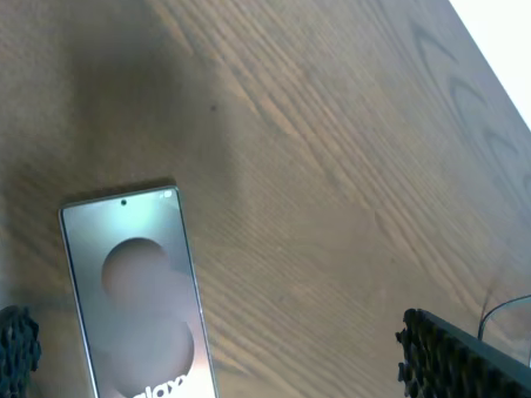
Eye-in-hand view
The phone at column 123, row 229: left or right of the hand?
Left

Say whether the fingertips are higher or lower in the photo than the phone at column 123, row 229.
Lower

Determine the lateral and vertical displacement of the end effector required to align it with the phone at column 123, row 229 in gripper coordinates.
Left: 6.4 cm; down: 5.2 cm

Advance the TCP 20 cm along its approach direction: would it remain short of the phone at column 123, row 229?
No

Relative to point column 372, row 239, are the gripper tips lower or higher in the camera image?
Lower

